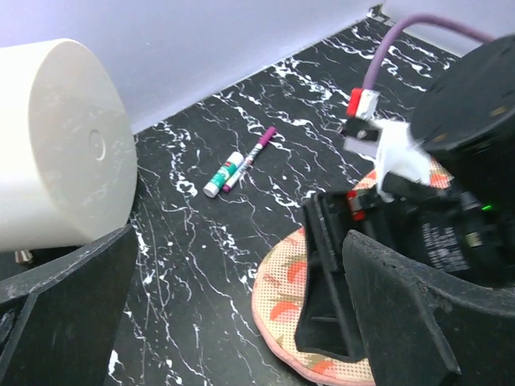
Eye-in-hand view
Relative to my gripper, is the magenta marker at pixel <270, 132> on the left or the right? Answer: right
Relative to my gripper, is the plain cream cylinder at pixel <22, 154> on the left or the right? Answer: left
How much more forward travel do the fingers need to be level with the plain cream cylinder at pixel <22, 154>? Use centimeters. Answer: 14.2
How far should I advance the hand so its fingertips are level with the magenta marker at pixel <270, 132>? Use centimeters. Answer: 36.0
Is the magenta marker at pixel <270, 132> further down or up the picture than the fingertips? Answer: up
